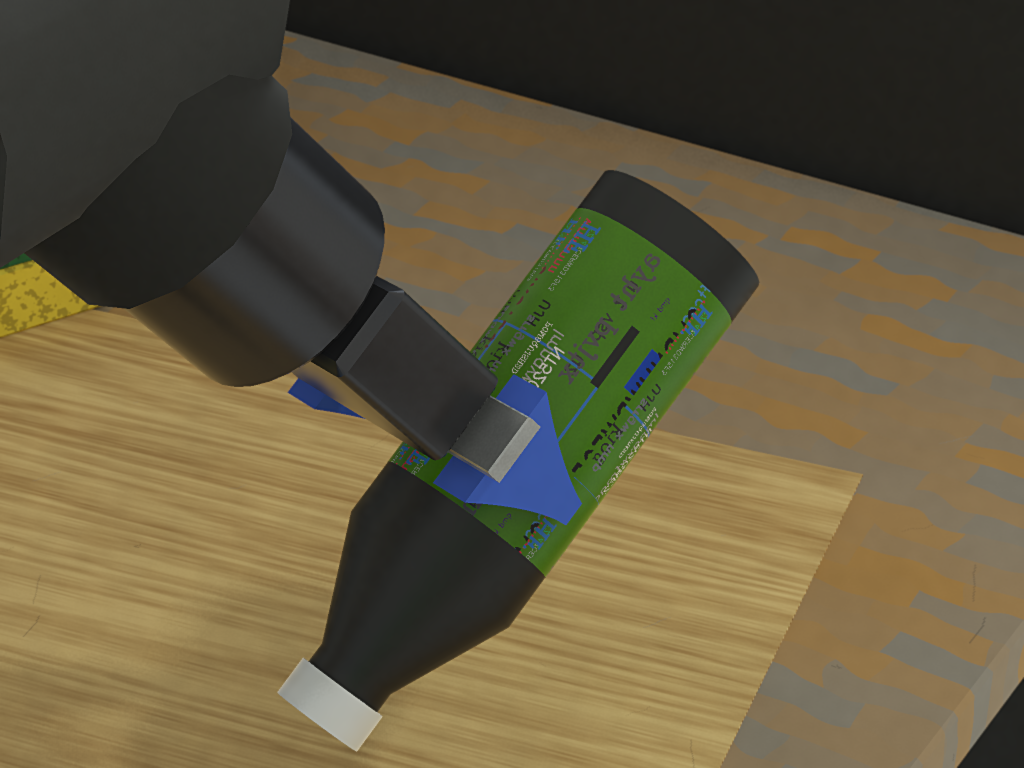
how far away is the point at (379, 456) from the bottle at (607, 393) 24.2 centimeters
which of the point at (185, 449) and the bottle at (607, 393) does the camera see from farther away The point at (185, 449)
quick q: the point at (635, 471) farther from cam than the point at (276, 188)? Yep
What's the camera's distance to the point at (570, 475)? 73.7 centimeters
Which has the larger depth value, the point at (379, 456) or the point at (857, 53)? The point at (857, 53)
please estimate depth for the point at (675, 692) 84.2 centimeters
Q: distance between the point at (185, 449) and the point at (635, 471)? 17.6 centimeters
